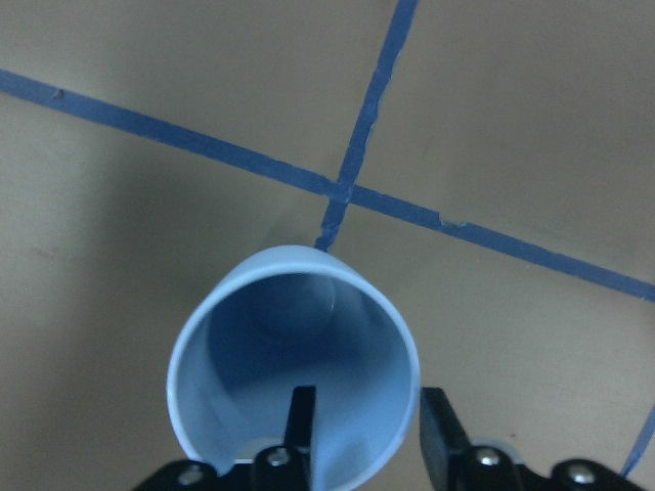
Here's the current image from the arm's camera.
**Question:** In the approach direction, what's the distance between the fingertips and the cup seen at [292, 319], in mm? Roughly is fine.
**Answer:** 88

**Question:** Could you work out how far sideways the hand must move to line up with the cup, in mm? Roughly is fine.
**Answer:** left 33

